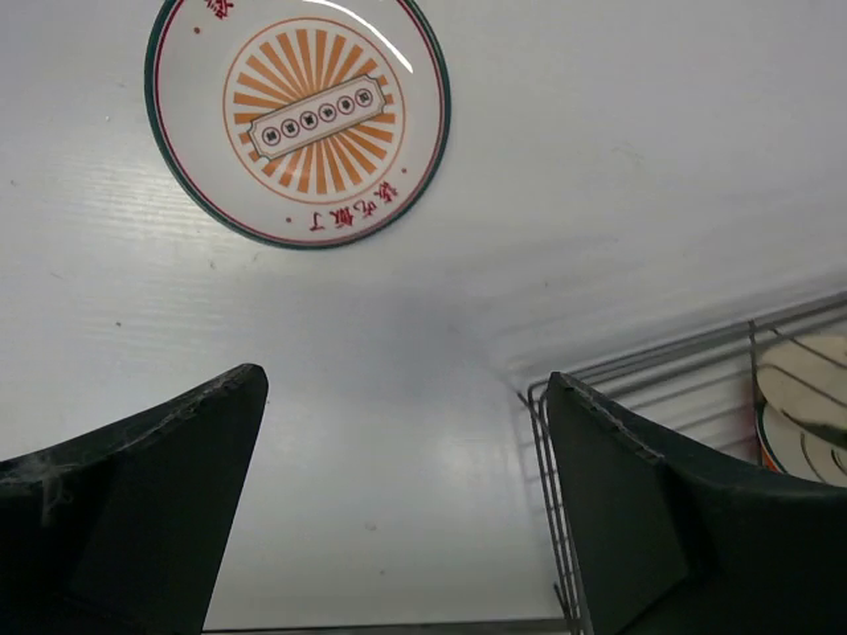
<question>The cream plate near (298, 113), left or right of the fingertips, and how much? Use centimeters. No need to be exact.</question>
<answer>Something like 7 cm to the left.</answer>
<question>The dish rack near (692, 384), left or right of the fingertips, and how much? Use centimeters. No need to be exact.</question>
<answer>Something like 23 cm to the right.</answer>
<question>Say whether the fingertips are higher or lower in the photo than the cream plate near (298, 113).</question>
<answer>The fingertips are lower in the photo.</answer>
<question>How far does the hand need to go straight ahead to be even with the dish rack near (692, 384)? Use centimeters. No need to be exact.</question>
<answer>Close to 15 cm.</answer>
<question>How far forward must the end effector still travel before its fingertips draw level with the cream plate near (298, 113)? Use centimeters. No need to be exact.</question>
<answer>That'd be 22 cm.</answer>
